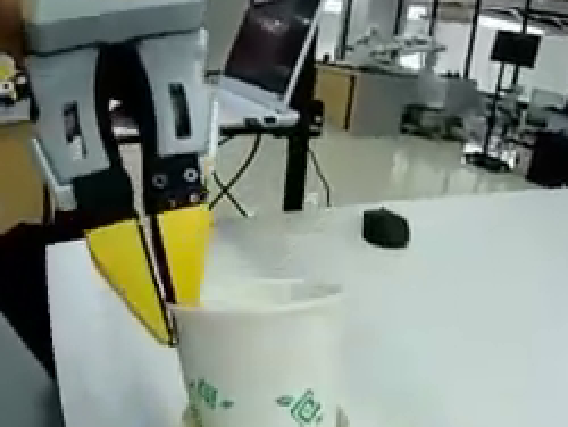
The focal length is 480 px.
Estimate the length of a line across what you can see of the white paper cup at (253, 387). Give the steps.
Actual span ≈ 5.8 cm
Opposite edges: (187, 389), (339, 385)
Apparent span = √((339 − 187)² + (389 − 385)²) = 152 px
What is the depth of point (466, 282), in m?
0.584
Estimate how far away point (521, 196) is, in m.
1.011
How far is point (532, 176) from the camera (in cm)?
422.1
